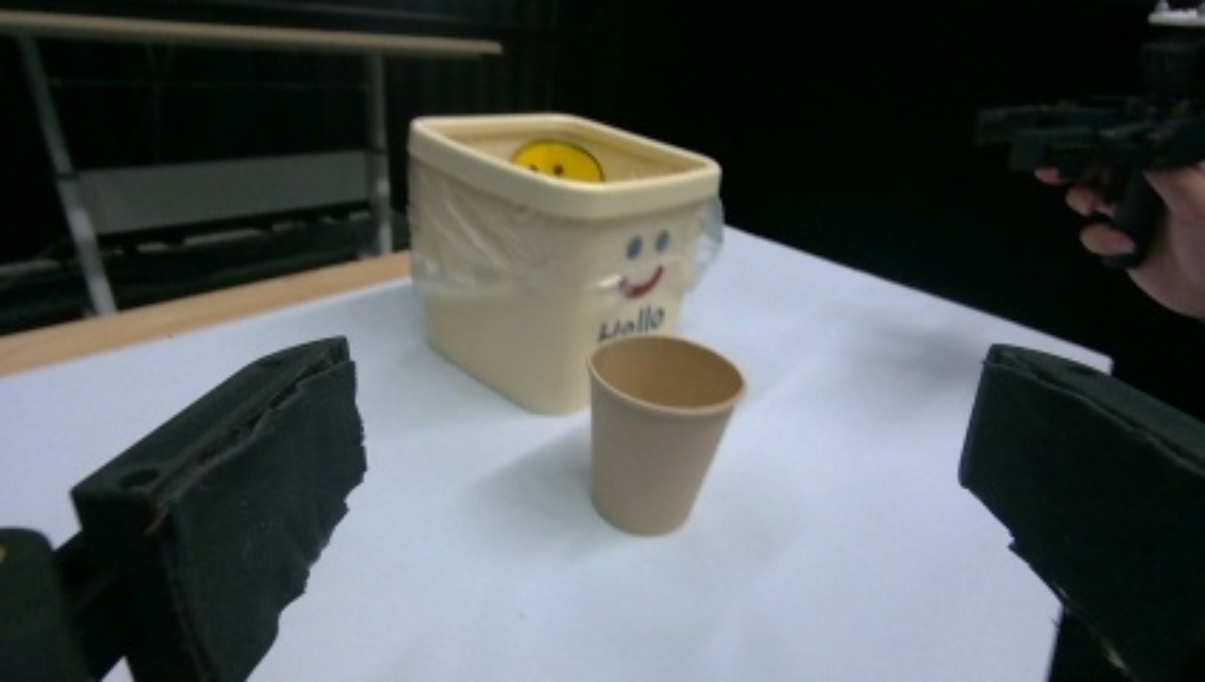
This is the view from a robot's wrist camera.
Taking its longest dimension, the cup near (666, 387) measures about 9.9 cm.
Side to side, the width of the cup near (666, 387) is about 6.1 cm.
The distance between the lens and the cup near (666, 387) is 33.2 cm.
